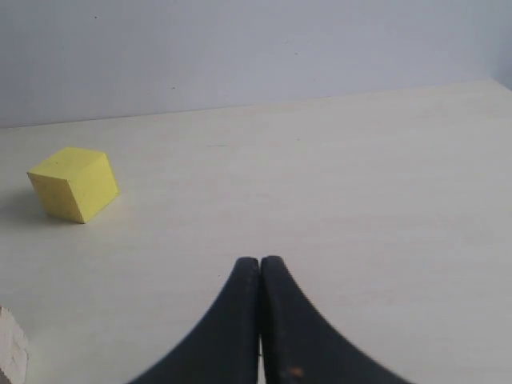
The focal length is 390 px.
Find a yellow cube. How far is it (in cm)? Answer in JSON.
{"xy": [74, 182], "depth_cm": 42.2}
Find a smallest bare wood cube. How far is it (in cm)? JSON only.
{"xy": [13, 340], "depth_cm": 29.4}
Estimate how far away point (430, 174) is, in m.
0.476
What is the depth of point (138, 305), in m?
0.345
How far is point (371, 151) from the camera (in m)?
0.531
